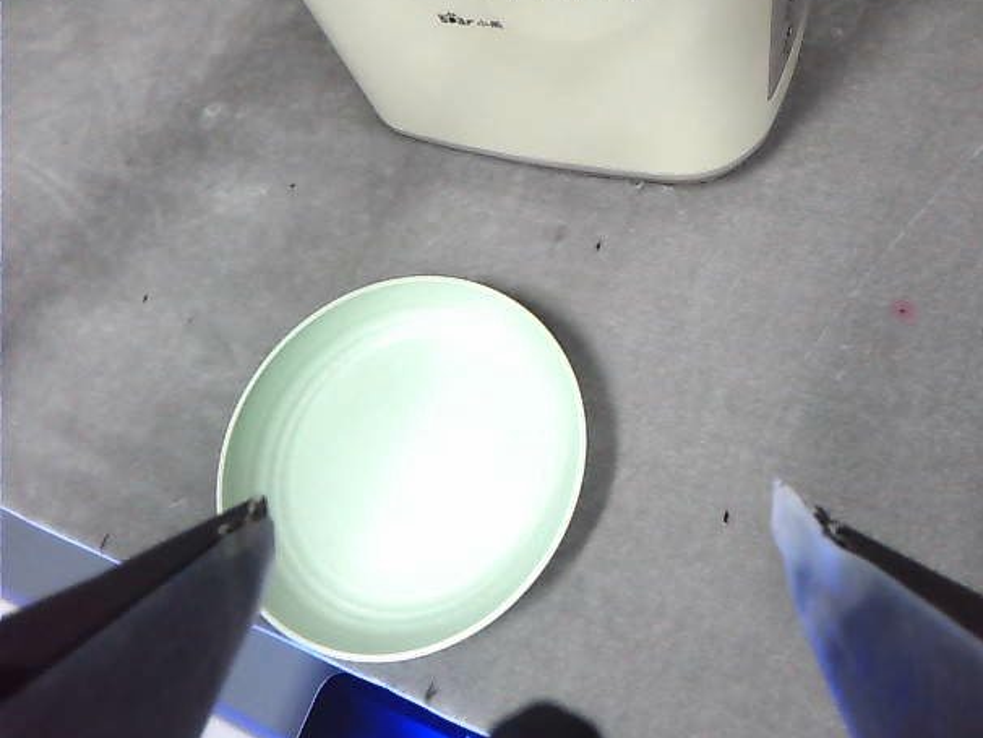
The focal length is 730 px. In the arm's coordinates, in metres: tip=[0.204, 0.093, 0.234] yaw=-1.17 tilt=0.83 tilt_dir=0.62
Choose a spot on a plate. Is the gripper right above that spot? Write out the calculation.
Plate: pixel (406, 458)
Going straight down, the gripper lands at: (637, 636)
Offset right in the image ≈ -0.117 m
Offset up in the image ≈ 0.090 m
Image right, in the arm's axes = (cos(yaw), sin(yaw)) = (cos(-1.17), sin(-1.17)) = (0.390, -0.921)
Image up, in the arm's axes = (-sin(yaw), cos(yaw)) = (0.921, 0.390)
Move = offset right × image right + offset up × image up = -0.117 × (0.390, -0.921) + 0.090 × (0.921, 0.390) = (0.037, 0.143) m
Target = tip + move = (0.204, 0.093) + (0.037, 0.143) = (0.241, 0.236) m
Length of the move = √(0.037² + 0.143²) = 0.148 m
Lined up (within 0.02 m)? 0.148 ≥ 0.02, so no
